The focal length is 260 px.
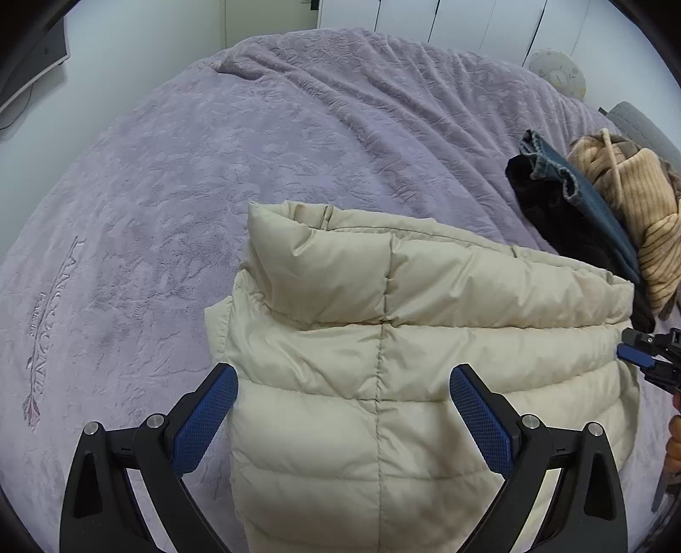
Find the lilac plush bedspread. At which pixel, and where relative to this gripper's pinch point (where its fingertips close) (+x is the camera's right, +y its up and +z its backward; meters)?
(213,170), offset (-0.158, 0.180, -0.140)

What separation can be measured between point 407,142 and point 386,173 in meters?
0.098

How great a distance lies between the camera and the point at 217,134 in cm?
31.8

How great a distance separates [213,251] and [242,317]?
0.109 m

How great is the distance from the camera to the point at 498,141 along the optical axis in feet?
1.431

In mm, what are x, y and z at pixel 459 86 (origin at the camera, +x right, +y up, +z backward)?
(291, 502, -453)

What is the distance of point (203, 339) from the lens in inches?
6.84

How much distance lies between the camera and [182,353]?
16.5 cm

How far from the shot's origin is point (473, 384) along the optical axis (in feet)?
0.300

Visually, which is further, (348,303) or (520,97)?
(520,97)

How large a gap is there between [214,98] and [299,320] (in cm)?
54.6

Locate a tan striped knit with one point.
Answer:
[647,213]

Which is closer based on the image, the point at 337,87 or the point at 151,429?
the point at 151,429

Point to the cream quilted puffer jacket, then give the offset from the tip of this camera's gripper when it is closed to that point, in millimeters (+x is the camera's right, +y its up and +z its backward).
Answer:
[383, 362], offset (21, -1, 7)

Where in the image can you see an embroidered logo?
(47, 332)

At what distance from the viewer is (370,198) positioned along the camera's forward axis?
10.69 inches

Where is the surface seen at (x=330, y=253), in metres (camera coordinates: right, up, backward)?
(-0.005, 0.017, -0.120)

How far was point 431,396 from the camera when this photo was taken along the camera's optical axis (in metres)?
0.116

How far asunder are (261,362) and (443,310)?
3.83 inches

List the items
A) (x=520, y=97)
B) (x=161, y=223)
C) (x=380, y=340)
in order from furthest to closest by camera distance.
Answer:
(x=520, y=97), (x=161, y=223), (x=380, y=340)

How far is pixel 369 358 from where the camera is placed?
0.410ft
